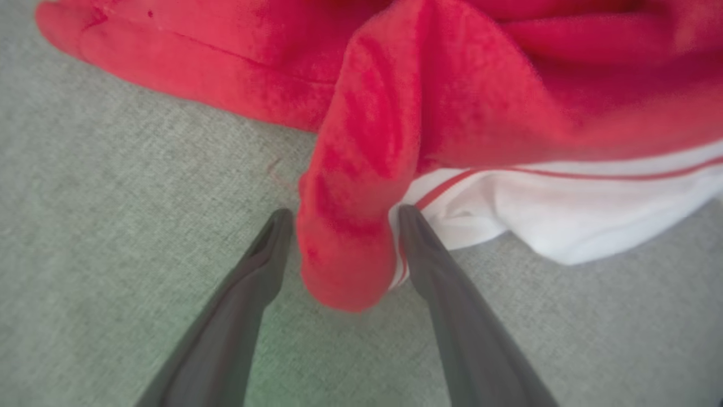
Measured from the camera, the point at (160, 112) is 95 millimeters away.
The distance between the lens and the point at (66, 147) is 94 millimeters.
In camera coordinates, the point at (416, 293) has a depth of 97 millimeters.
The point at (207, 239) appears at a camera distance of 94 millimeters.
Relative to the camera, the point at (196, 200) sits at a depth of 94 millimeters.
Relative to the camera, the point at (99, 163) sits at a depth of 94 millimeters.
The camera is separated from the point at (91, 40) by 84 millimeters.
